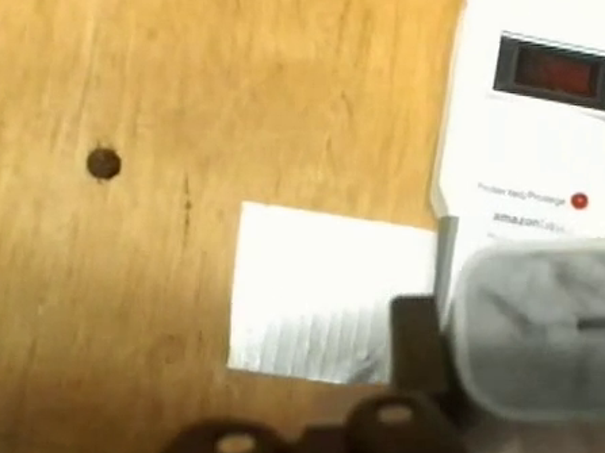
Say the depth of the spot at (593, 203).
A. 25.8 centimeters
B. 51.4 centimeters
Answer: A
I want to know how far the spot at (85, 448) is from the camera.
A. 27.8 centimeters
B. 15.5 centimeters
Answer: A
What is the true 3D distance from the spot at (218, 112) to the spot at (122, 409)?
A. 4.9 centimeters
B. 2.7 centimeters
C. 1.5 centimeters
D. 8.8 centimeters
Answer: D
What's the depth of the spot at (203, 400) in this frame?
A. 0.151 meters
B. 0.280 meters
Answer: B
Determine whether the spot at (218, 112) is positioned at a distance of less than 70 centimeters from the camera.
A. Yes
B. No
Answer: A
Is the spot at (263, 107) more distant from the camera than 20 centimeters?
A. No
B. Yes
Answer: B
